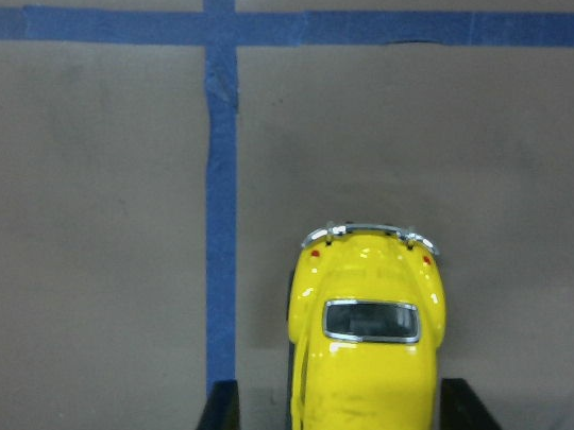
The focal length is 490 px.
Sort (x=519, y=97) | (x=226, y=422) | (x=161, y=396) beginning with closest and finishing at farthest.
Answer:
(x=226, y=422) → (x=519, y=97) → (x=161, y=396)

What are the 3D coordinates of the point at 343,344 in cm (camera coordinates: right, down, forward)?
(1.5, 3.5, 13.1)

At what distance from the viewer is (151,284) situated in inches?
6.72

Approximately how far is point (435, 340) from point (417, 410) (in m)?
0.021

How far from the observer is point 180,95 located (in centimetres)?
16.1

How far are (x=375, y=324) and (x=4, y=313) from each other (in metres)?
0.132

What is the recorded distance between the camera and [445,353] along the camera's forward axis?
0.164 m

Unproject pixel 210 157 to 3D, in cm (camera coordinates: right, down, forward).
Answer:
(-2.5, -1.9, 16.3)

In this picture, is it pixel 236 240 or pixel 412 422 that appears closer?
pixel 412 422

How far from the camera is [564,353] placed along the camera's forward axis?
16.1 centimetres

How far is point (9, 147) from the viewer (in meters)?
0.168

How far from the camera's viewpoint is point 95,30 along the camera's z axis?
0.161 meters

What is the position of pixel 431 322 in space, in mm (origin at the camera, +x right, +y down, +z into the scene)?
(41, 30, 138)

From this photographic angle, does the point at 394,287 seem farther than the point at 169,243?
No

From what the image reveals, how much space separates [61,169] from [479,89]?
13.9cm

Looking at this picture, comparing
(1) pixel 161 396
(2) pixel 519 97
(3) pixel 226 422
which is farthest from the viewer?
(1) pixel 161 396

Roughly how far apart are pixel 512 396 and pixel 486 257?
5.0 cm

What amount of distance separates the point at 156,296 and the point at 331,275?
66mm

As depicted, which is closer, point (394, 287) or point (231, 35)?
point (394, 287)

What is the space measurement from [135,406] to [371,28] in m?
0.152

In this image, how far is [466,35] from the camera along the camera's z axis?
150mm

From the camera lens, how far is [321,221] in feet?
0.533

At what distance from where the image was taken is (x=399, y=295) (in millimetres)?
134
